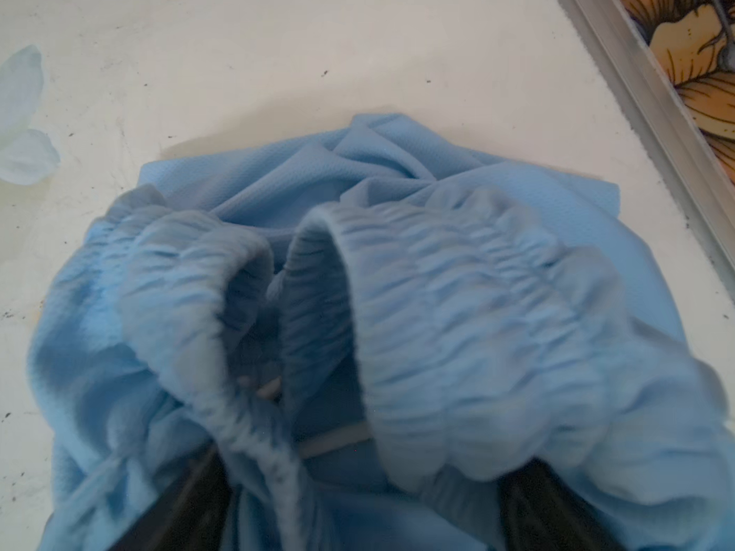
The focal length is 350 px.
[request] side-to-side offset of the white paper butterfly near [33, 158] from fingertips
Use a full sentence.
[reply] The side offset from the fingertips to the white paper butterfly near [33, 158] works out to 17.9 cm left.
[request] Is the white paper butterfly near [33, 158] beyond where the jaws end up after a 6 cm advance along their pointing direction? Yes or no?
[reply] yes
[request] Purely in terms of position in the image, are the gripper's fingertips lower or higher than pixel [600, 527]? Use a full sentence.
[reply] The gripper's fingertips are higher in the image.
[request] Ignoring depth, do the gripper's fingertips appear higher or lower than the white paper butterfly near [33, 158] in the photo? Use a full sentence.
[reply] The gripper's fingertips are lower in the photo.
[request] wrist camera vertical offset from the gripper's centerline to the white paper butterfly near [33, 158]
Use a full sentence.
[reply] In the tool frame, the up-or-down offset from the tool line to the white paper butterfly near [33, 158] is 4.5 cm up.
